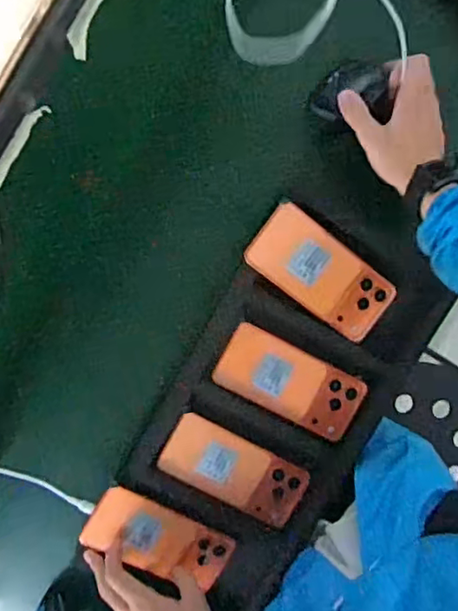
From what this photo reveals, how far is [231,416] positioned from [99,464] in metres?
0.154

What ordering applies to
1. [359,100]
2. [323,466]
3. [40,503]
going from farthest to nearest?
[40,503]
[323,466]
[359,100]

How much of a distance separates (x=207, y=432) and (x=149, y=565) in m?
0.160

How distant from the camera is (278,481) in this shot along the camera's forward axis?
66.6cm

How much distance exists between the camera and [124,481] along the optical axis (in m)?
0.651

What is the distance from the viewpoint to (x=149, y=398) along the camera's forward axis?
661 millimetres

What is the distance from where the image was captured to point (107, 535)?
0.638 m

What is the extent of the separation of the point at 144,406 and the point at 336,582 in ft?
0.885

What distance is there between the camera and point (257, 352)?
25.88 inches

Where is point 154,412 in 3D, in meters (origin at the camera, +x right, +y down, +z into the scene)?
(-0.083, 0.119, 0.662)

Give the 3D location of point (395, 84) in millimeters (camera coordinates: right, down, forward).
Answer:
(168, -222, 601)

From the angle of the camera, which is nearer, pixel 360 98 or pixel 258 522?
pixel 360 98

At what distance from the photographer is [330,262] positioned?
2.090ft

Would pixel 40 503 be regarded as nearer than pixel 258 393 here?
No

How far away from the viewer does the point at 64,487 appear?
0.629 m

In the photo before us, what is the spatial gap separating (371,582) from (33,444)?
36.5 cm

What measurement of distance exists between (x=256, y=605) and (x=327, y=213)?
0.444 meters

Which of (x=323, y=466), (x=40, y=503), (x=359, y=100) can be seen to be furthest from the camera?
(x=40, y=503)

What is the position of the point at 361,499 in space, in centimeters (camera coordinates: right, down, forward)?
(14.1, 20.7, 62.5)

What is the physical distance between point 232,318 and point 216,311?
0.066ft

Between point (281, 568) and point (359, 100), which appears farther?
point (281, 568)

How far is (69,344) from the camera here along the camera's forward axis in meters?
0.640

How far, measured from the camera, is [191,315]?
0.667 m
